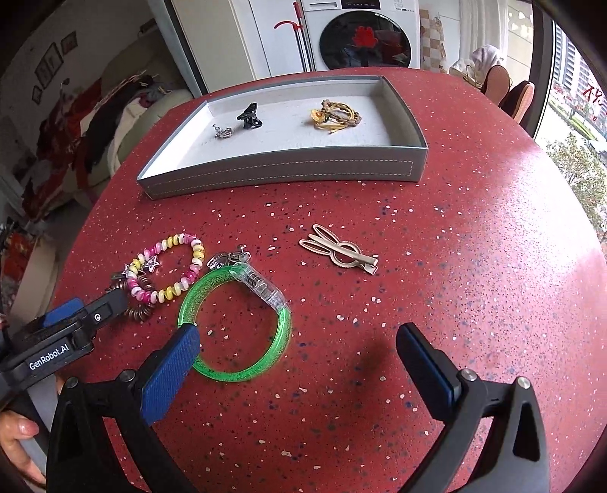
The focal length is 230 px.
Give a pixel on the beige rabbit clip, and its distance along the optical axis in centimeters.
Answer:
[338,248], 15.4 centimeters

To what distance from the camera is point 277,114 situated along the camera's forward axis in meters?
0.278

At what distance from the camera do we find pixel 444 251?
14.0cm

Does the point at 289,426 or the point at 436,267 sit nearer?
the point at 289,426

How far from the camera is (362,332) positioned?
12.6cm

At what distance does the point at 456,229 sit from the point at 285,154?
0.145m

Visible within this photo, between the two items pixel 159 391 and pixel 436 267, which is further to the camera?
pixel 436 267

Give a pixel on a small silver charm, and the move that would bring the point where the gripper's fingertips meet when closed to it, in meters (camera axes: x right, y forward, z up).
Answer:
[228, 260], offset (-0.050, 0.032, 0.035)

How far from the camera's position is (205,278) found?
0.147 m

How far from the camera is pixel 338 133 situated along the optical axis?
0.225 metres

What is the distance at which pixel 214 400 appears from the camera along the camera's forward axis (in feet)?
0.391

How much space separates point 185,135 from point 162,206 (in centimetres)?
13.2

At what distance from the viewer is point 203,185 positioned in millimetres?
210

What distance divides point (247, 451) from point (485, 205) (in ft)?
0.841

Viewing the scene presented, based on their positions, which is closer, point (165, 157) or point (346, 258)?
point (346, 258)

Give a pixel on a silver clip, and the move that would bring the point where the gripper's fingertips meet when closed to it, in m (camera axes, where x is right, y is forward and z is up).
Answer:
(224, 132), offset (-0.097, 0.136, 0.204)

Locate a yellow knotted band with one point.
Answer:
(336,116)

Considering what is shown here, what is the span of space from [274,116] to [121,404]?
0.330m

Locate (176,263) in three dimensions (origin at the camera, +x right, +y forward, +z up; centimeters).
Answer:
(-10.2, 17.9, -0.4)

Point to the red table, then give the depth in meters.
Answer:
[474,235], 0.140 meters

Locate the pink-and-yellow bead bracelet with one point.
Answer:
(171, 266)

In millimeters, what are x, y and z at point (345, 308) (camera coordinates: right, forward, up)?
(29, 136, -30)

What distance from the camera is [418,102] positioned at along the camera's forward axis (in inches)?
10.15
